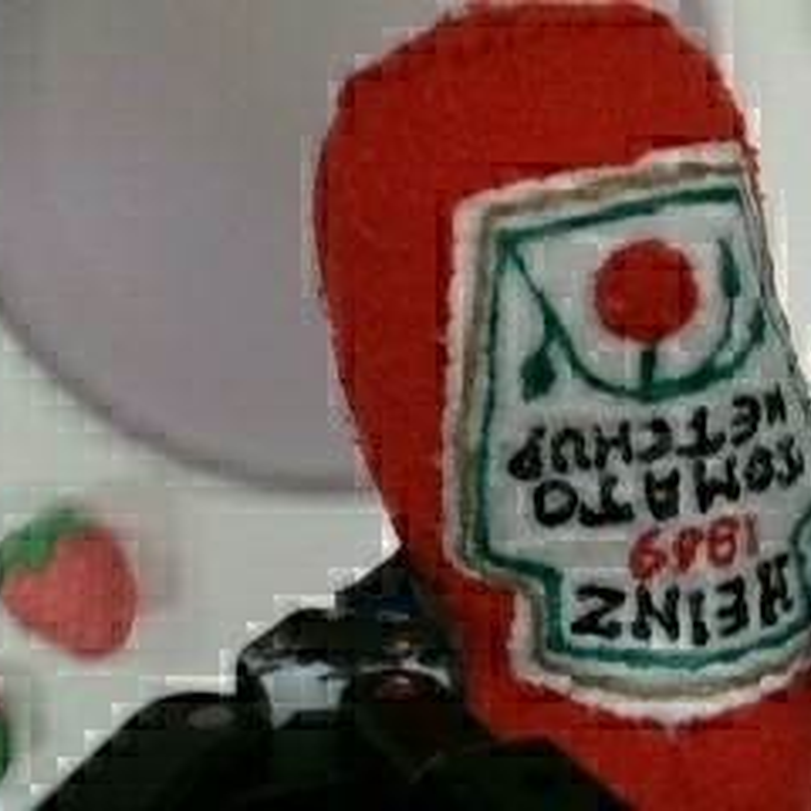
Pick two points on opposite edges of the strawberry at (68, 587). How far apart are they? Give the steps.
Real size ~ 5.2 cm
Opposite edges: (33, 525), (105, 651)
Apparent size = sqrt((105 - 33)**2 + (651 - 525)**2) = 145 px
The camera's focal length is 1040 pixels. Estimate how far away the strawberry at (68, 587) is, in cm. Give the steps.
Distance = focal length * real size / apparent size = 1040 * 5.2 / 145 = 37.3 cm
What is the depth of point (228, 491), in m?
0.367
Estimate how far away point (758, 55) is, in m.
0.352
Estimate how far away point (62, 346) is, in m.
0.374
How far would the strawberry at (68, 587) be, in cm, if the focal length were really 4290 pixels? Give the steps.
Distance = focal length * real size / apparent size = 4290 * 5.2 / 145 = 153.8 cm
